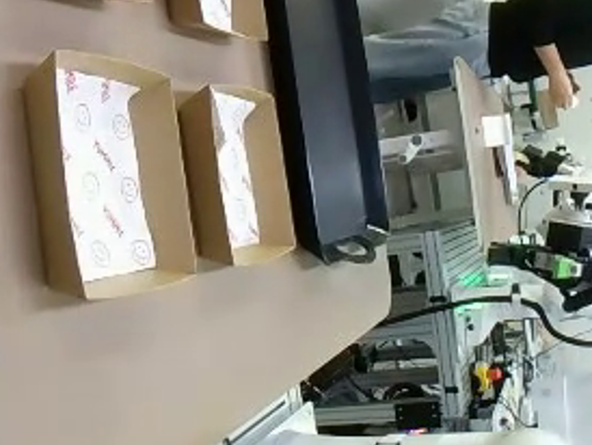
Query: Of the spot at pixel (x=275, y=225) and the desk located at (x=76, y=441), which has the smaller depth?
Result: desk located at (x=76, y=441)
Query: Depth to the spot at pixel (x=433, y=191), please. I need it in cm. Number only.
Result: 295.2
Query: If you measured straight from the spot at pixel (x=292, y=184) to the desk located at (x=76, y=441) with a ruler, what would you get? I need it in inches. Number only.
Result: 16.5
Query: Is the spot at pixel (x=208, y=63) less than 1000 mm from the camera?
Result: Yep
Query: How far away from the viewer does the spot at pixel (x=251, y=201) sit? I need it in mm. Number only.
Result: 720
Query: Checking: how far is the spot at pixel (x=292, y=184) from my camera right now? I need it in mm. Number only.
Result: 800
